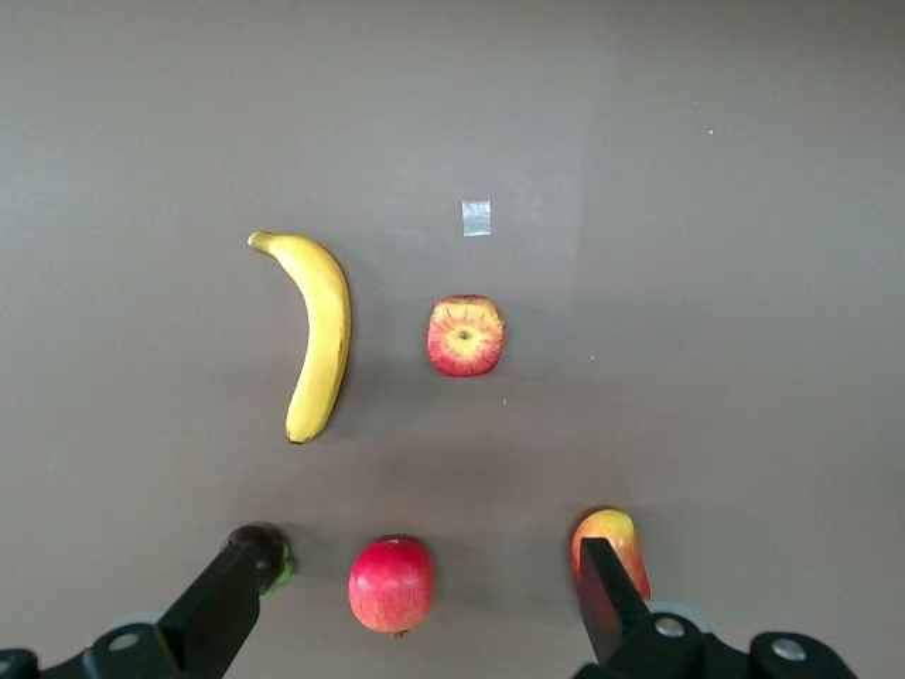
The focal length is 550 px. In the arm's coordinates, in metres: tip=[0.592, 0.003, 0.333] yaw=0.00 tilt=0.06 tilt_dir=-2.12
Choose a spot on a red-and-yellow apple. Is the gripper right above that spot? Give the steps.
Red-and-yellow apple: at (611, 524)
Spot straight below the gripper: (455, 374)
Gap right in the picture ≈ 0.134 m
Gap up in the picture ≈ -0.140 m
Picture right, in the arm's axes = (cos(yaw), sin(yaw)) = (cos(0.00), sin(0.00)) = (1.000, 0.000)
Picture up, in the arm's axes = (-sin(yaw), cos(yaw)) = (0.000, 1.000)
Move = gap right × picture right + gap up × picture up = 0.134 × (1.000, 0.000) + (-0.140) × (0.000, 1.000) = (0.134, -0.140) m
Target = tip + move = (0.592, 0.003) + (0.134, -0.140) = (0.726, -0.137) m
Length of the move = √(0.134² + (-0.140)²) = 0.194 m
Lined up (within 0.02 m)? 0.194 ≥ 0.02, so no
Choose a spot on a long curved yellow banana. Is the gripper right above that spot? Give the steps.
Long curved yellow banana: at (308, 265)
Spot straight below the gripper: (455, 374)
Gap right in the picture ≈ -0.122 m
Gap up in the picture ≈ 0.091 m
Picture right, in the arm's axes = (cos(yaw), sin(yaw)) = (cos(0.00), sin(0.00)) = (1.000, 0.000)
Picture up, in the arm's axes = (-sin(yaw), cos(yaw)) = (0.000, 1.000)
Move = gap right × picture right + gap up × picture up = -0.122 × (1.000, 0.000) + 0.091 × (0.000, 1.000) = (-0.122, 0.091) m
Target = tip + move = (0.592, 0.003) + (-0.122, 0.091) = (0.470, 0.094) m
Length of the move = √((-0.122)² + 0.091²) = 0.152 m
Lined up (within 0.02 m)? 0.152 ≥ 0.02, so no
